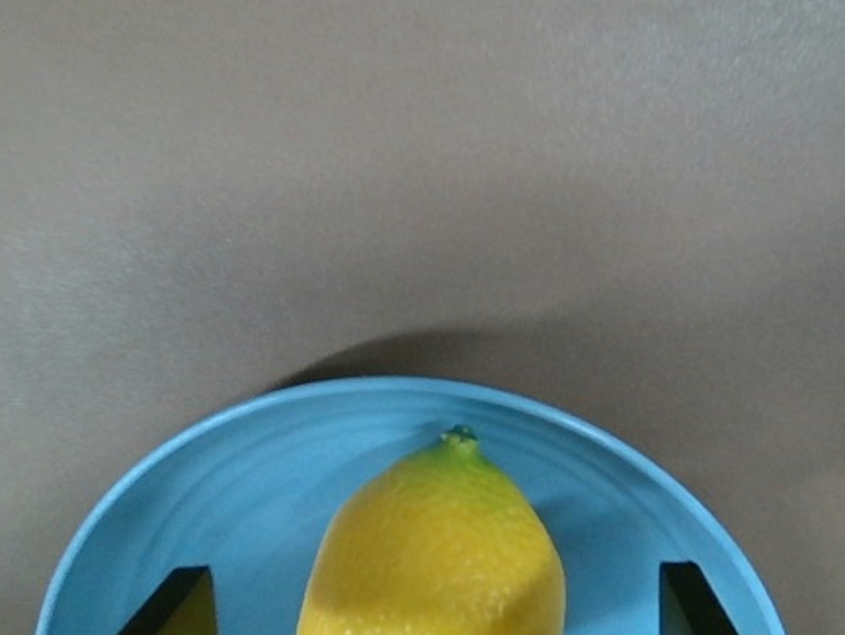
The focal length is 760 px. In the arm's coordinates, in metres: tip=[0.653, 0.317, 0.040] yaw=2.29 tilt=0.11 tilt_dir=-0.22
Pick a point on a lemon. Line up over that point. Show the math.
Lemon: pixel (430, 624)
Where the gripper would land: (439, 575)
Error right in the image ~ 0.000 m
Error up in the image ~ -0.001 m
Image right, in the arm's axes = (cos(yaw), sin(yaw)) = (cos(2.29), sin(2.29)) = (-0.659, 0.752)
Image up, in the arm's axes = (-sin(yaw), cos(yaw)) = (-0.752, -0.659)
Move = error right * image right + error up * image up = 0.000 * (-0.659, 0.752) + (-0.001) * (-0.752, -0.659) = (0.001, 0.001) m
Target = tip + move = (0.653, 0.317) + (0.001, 0.001) = (0.654, 0.318) m
Length of the move = sqrt(0.001**2 + 0.001**2) = 0.001 m
Lined up already (within 0.02 m)? 0.001 < 0.02, so yes
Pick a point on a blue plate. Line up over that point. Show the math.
Blue plate: pixel (239, 497)
Where the gripper would land: (439, 575)
Error right in the image ~ -0.061 m
Error up in the image ~ -0.001 m
Image right, in the arm's axes = (cos(yaw), sin(yaw)) = (cos(2.29), sin(2.29)) = (-0.659, 0.752)
Image up, in the arm's axes = (-sin(yaw), cos(yaw)) = (-0.752, -0.659)
Move = error right * image right + error up * image up = -0.061 * (-0.659, 0.752) + (-0.001) * (-0.752, -0.659) = (0.041, -0.045) m
Target = tip + move = (0.653, 0.317) + (0.041, -0.045) = (0.694, 0.272) m
Length of the move = sqrt(0.041**2 + (-0.045)**2) = 0.061 m
Lined up already (within 0.02 m)? 0.061 >= 0.02, so no
